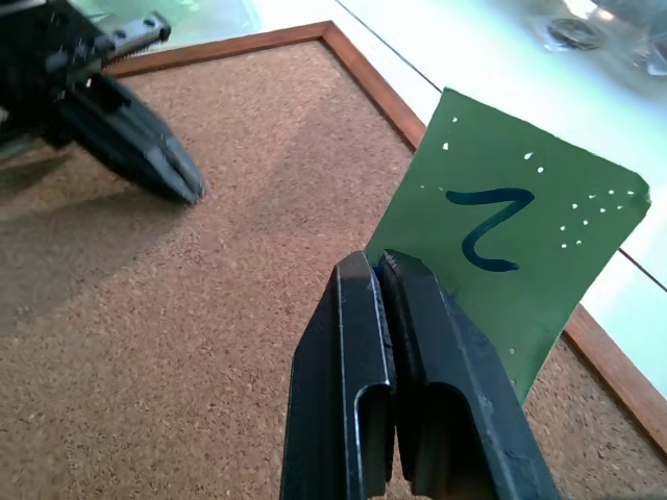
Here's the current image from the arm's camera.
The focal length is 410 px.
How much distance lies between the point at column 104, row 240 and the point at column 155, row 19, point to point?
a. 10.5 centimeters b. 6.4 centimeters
a. 10.5 centimeters
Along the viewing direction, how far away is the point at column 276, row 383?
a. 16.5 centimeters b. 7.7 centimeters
a. 16.5 centimeters
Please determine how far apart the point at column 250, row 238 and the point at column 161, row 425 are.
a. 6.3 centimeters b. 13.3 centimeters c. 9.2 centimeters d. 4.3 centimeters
c. 9.2 centimeters
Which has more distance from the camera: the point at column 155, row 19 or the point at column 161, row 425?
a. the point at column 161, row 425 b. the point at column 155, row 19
b. the point at column 155, row 19
